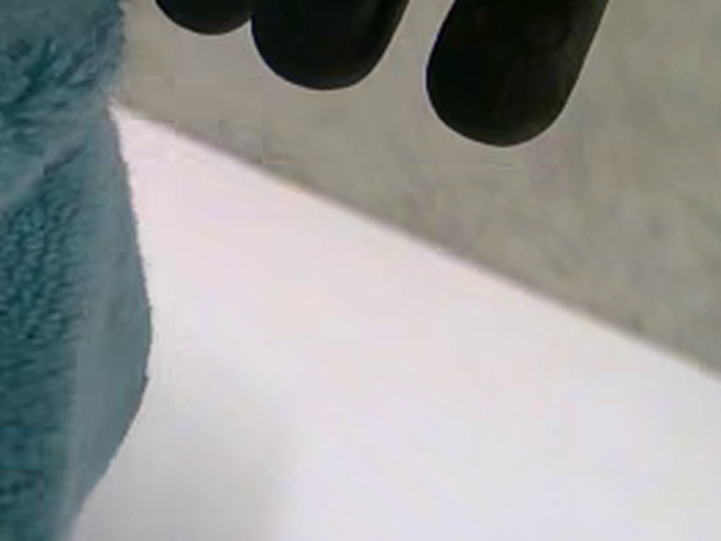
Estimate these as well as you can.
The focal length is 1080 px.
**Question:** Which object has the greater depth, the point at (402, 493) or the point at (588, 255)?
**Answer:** point at (588, 255)

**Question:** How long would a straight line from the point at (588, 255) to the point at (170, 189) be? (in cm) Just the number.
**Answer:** 24.7

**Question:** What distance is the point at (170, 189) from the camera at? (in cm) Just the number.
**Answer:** 55.7

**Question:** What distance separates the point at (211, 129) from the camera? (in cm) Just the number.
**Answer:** 62.2

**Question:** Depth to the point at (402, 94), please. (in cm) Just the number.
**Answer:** 61.3

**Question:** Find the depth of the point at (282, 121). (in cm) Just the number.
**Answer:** 62.2

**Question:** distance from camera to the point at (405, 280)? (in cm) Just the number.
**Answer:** 59.2

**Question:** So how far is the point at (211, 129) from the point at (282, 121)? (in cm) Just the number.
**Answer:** 4.2

